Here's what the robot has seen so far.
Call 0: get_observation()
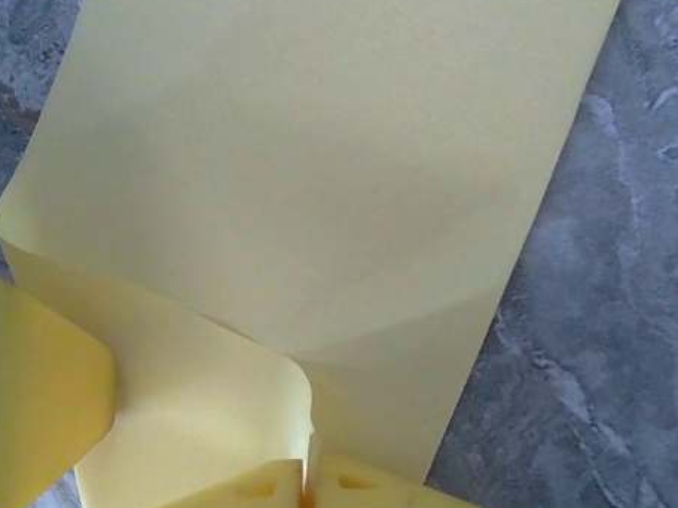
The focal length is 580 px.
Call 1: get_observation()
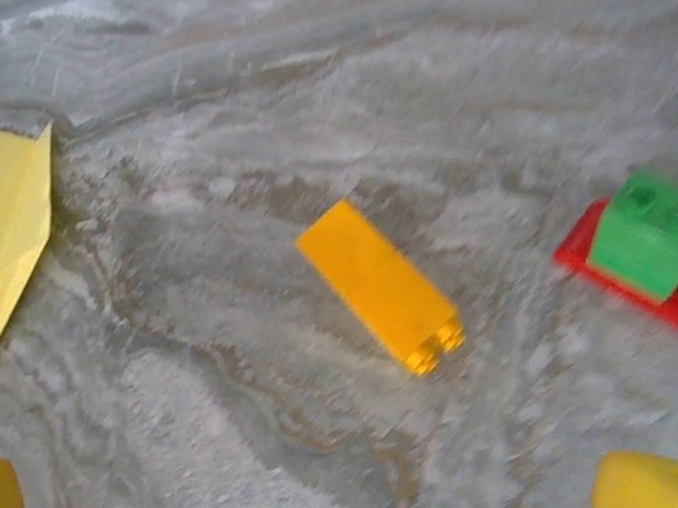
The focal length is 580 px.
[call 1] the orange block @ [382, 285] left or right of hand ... Right
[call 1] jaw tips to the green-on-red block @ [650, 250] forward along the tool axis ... 4 inches
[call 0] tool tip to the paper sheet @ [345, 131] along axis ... 1 inch
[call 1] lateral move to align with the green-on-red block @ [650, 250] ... 5 inches to the right
